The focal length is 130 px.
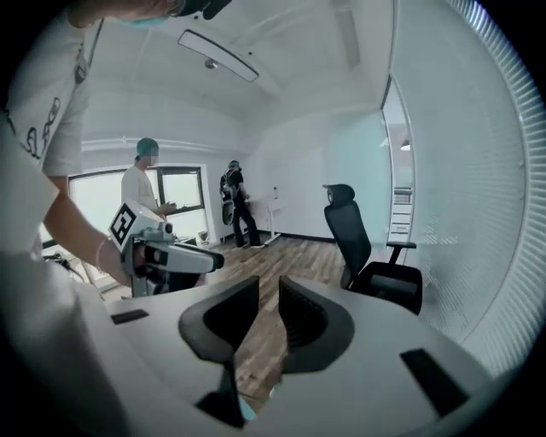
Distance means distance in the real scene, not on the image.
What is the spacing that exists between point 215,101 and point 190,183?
2033 millimetres

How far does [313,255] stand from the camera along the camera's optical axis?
207.7 centimetres

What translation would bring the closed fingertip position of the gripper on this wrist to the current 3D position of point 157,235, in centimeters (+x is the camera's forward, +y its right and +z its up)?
(6.0, -17.9, 1.9)

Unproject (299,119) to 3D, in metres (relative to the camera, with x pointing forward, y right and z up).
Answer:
(2.258, 0.573, 1.954)

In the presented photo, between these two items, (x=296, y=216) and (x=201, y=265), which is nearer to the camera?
(x=201, y=265)

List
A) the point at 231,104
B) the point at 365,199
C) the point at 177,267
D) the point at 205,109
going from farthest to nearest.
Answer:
1. the point at 231,104
2. the point at 205,109
3. the point at 365,199
4. the point at 177,267

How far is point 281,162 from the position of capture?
267.7 centimetres

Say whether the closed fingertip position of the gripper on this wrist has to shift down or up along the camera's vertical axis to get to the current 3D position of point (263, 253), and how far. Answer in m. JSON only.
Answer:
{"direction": "down", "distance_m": 0.692}

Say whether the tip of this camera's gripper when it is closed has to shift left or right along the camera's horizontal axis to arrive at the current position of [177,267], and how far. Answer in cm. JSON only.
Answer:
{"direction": "left", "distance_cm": 12.1}

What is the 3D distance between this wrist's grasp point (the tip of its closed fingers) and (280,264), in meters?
1.984

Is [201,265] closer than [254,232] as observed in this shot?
Yes

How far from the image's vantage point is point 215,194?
2858 mm

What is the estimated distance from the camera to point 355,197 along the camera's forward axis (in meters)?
2.030

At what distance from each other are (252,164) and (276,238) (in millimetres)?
1956

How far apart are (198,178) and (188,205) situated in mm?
667

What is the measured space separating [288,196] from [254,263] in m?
1.538

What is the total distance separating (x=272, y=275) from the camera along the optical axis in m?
1.685

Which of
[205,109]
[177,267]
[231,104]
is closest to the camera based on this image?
[177,267]

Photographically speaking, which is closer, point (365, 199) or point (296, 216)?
point (365, 199)

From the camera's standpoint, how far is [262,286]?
1.476m

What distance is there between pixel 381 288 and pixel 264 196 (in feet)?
9.394

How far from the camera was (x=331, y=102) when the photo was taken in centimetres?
185.4

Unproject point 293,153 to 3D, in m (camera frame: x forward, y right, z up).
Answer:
(2.498, 0.437, 1.263)

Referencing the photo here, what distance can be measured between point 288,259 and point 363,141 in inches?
94.29

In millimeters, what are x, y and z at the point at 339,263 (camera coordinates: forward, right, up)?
(1746, 1016, -745)

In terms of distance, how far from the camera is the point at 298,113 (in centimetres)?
225.2

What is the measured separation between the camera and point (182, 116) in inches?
72.70
